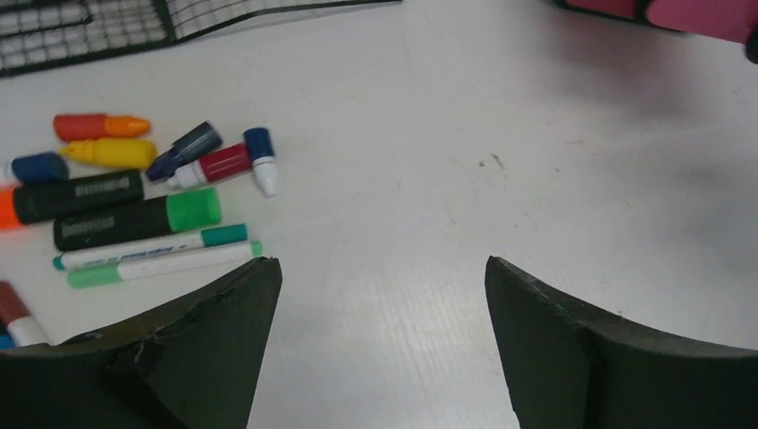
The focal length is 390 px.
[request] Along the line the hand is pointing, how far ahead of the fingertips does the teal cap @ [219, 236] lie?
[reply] Approximately 8.2 centimetres.
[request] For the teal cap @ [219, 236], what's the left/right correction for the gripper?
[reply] Roughly 11.4 centimetres left.
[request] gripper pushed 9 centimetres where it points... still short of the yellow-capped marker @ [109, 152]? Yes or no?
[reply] Yes.
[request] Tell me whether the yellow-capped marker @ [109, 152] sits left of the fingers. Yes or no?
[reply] Yes.
